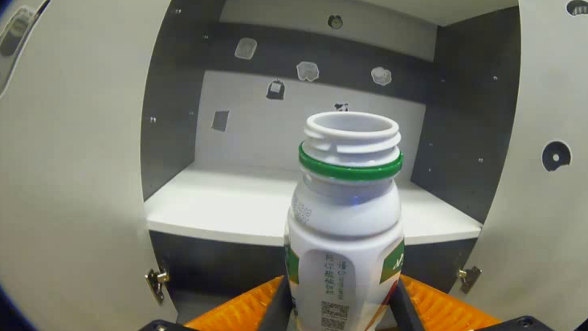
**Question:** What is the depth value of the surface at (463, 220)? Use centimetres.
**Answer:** 34.9

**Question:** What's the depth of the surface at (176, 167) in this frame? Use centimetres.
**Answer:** 41.8

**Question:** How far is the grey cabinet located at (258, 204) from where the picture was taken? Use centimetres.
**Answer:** 35.8

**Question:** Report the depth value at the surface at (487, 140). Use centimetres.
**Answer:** 33.3

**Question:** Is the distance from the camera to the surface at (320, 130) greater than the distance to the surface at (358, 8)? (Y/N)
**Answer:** N

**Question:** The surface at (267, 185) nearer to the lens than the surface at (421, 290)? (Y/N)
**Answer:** N

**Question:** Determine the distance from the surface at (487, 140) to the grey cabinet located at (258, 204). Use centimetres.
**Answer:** 38.4

